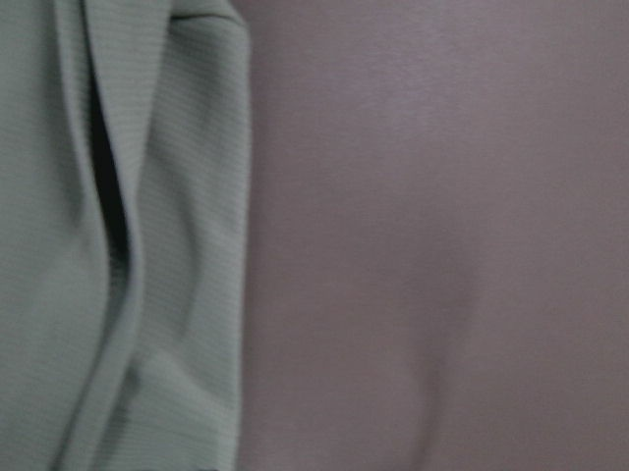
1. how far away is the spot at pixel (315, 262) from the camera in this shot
18.4 cm
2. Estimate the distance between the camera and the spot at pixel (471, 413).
19.8 cm
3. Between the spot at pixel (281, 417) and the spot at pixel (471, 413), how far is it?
8.3 cm
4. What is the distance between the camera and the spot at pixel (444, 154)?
19.4 cm
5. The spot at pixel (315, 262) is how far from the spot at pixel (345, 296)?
1.9 cm
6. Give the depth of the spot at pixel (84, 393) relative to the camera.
16.9 cm
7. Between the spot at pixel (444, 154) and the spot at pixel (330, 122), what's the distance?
5.1 cm
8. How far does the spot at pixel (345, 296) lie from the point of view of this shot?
18.7 cm
